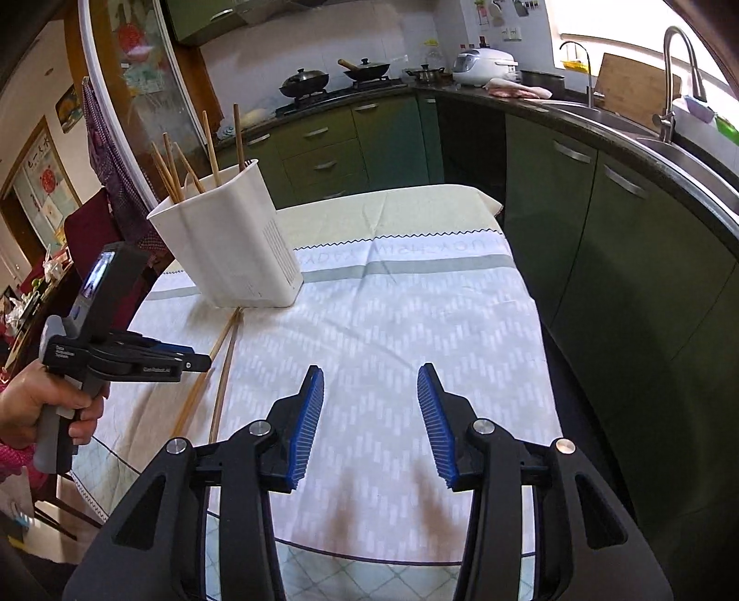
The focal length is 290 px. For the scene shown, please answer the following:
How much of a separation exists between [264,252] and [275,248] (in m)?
0.016

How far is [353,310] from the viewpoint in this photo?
0.290m

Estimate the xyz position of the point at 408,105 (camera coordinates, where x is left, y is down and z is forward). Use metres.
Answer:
(-0.243, -1.169, 1.350)

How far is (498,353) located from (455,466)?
177 millimetres

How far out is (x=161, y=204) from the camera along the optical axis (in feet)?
0.835

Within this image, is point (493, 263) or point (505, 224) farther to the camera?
point (505, 224)

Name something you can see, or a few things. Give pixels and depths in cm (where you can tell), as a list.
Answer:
- red chair (93, 231)
- holder (231, 245): 24.9 cm

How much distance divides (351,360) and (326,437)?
7.2cm

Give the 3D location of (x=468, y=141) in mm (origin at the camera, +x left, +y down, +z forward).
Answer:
(-433, -700, 1012)

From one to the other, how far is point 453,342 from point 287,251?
194mm

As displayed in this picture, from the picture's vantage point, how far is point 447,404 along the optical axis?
0.303ft

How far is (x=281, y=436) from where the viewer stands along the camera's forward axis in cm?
7.8

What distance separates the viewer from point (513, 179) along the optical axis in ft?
2.680

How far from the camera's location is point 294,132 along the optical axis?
137.3 centimetres

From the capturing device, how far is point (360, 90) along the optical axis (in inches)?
54.75

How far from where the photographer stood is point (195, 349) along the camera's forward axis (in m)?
0.305

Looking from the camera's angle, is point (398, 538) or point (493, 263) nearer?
point (398, 538)

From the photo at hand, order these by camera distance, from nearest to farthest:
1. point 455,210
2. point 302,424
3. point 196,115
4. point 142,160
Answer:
1. point 302,424
2. point 455,210
3. point 142,160
4. point 196,115
